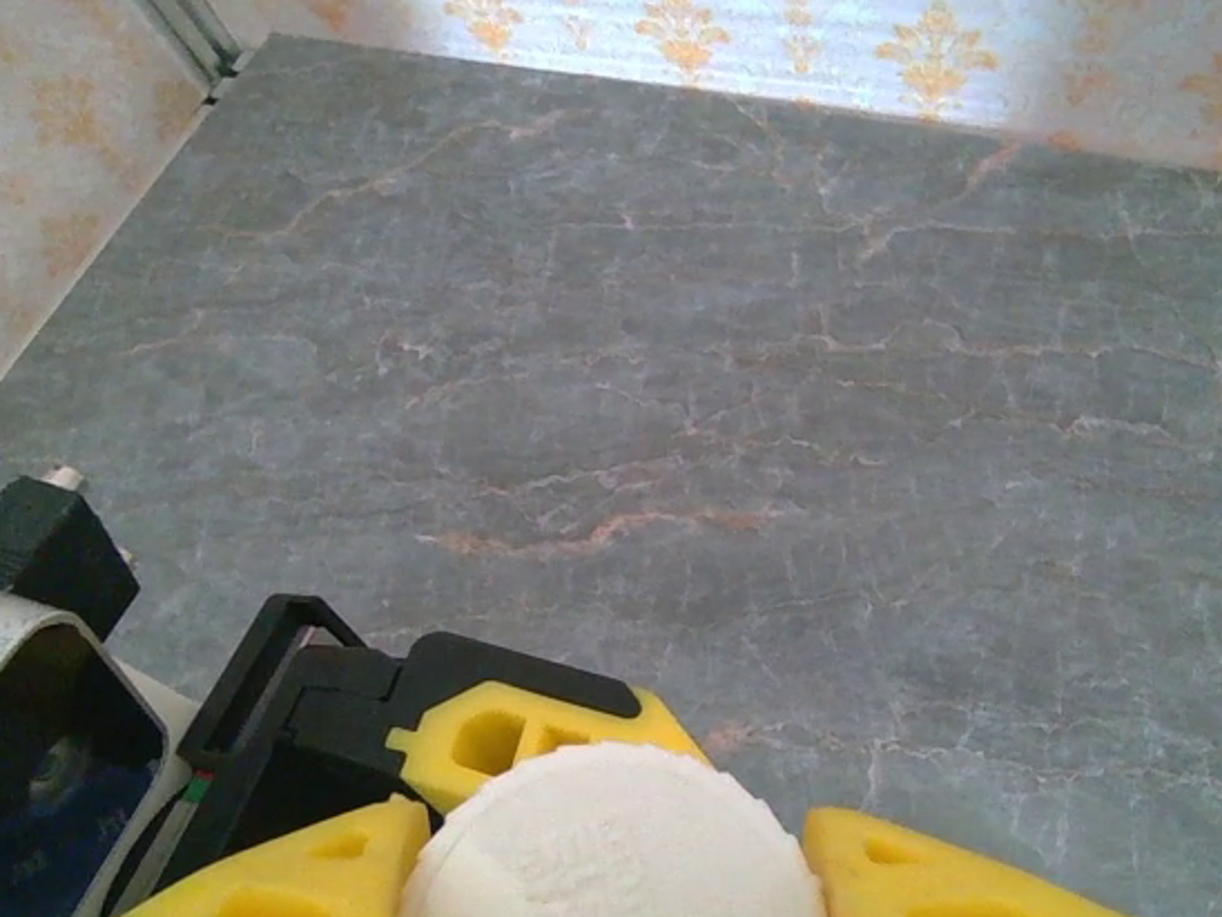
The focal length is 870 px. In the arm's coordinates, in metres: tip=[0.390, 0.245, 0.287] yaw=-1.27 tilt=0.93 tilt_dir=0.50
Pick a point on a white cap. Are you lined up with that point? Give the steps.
White cap: pixel (616, 893)
Spot straight below the gripper: (632, 856)
Offset right in the picture ≈ 0.004 m
Offset up in the picture ≈ -0.004 m
Picture right, in the arm's axes = (cos(yaw), sin(yaw)) = (cos(-1.27), sin(-1.27)) = (0.296, -0.955)
Picture up, in the arm's axes = (-sin(yaw), cos(yaw)) = (0.955, 0.296)
Move = offset right × picture right + offset up × picture up = 0.004 × (0.296, -0.955) + (-0.004) × (0.955, 0.296) = (-0.003, -0.005) m
Target = tip + move = (0.390, 0.245) + (-0.003, -0.005) = (0.387, 0.240) m
Distance to move = √((-0.003)² + (-0.005)²) = 0.006 m
Lined up (within 0.02 m)? 0.006 < 0.02, so yes
